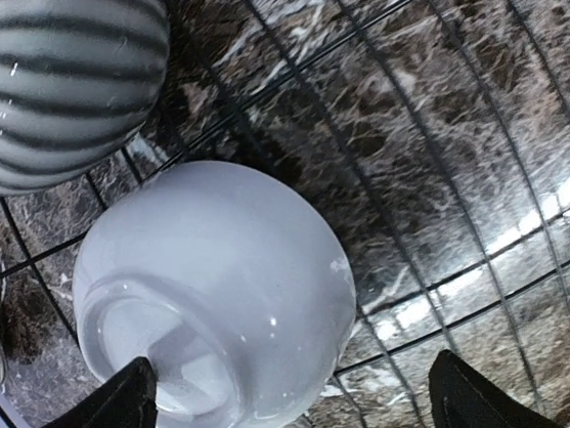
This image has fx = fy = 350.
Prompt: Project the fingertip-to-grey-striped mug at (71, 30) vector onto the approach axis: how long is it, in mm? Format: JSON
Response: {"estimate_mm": 17}

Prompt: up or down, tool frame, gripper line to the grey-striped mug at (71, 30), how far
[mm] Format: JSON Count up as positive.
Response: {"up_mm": 95}

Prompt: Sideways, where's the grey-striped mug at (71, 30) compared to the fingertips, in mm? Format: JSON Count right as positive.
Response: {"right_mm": -56}

